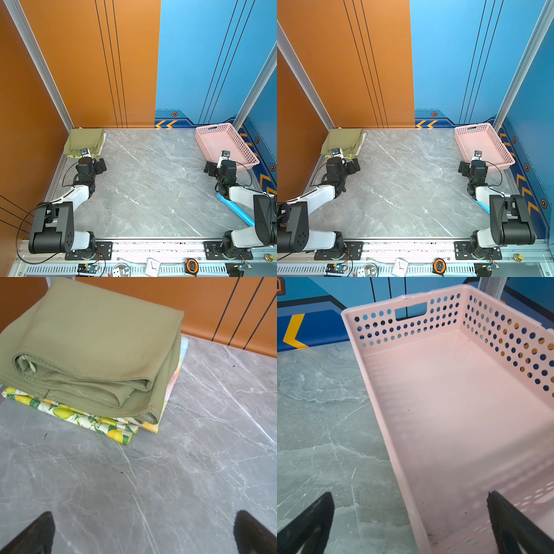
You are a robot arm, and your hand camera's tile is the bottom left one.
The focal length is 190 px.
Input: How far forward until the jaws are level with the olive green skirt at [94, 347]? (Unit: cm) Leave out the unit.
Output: 18.0
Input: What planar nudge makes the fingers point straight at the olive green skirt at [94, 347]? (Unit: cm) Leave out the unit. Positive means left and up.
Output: 6.5, 5.5
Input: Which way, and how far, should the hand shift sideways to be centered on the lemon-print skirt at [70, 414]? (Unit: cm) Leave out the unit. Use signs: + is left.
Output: 9.5
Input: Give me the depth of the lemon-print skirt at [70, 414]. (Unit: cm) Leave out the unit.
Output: 23.3
